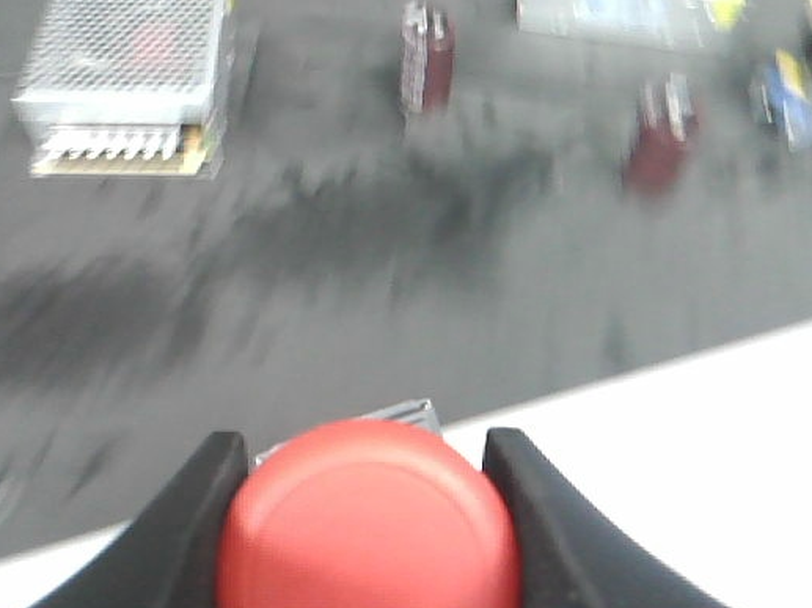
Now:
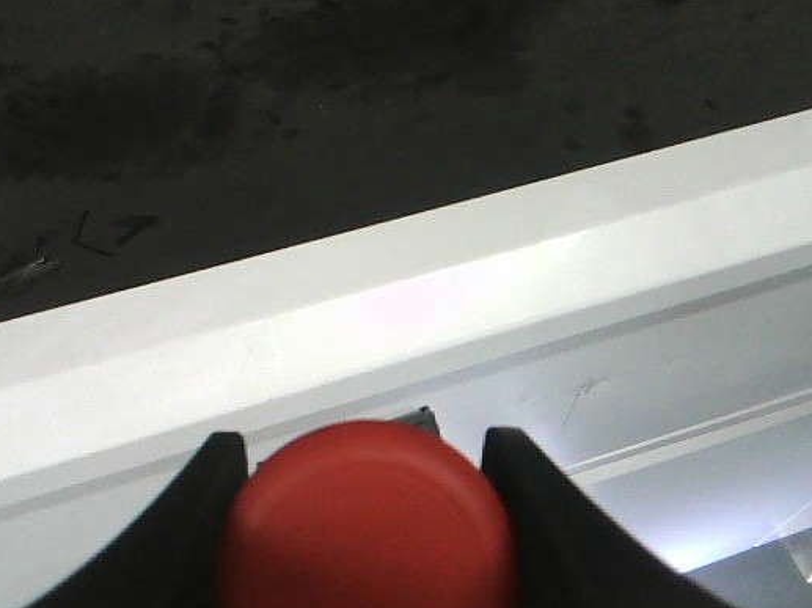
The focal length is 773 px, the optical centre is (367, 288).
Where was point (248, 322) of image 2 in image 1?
out of view
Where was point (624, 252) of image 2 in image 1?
hidden
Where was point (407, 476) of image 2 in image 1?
moved
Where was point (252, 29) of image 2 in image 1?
[225, 226]
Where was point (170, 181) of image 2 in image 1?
[129, 412]
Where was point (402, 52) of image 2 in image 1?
[378, 260]
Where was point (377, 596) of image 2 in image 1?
moved
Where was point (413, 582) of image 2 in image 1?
moved
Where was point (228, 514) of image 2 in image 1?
on the gripper
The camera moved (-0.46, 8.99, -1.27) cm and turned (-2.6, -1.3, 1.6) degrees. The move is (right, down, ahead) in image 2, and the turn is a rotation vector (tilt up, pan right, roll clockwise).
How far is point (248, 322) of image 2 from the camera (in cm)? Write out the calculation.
Same point in image 1: out of view, so can't triangulate
Depth by eye ~ 28.0 cm
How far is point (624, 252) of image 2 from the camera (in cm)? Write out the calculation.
Same point in image 1: hidden, so can't triangulate
Depth by eye ~ 30.3 cm
